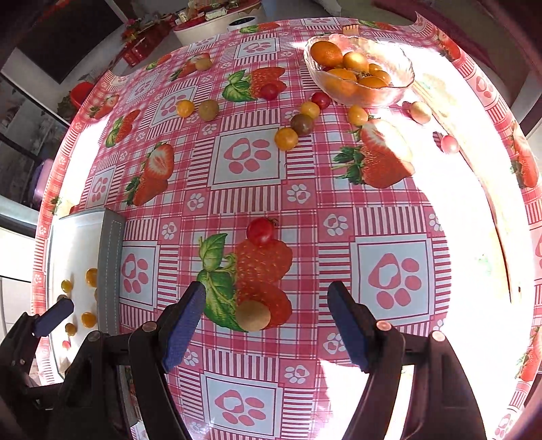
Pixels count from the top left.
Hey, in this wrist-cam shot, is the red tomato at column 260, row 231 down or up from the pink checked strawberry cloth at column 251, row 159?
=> down
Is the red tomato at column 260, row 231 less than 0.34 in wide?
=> no
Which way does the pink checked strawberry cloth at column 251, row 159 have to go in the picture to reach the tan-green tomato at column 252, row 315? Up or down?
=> down
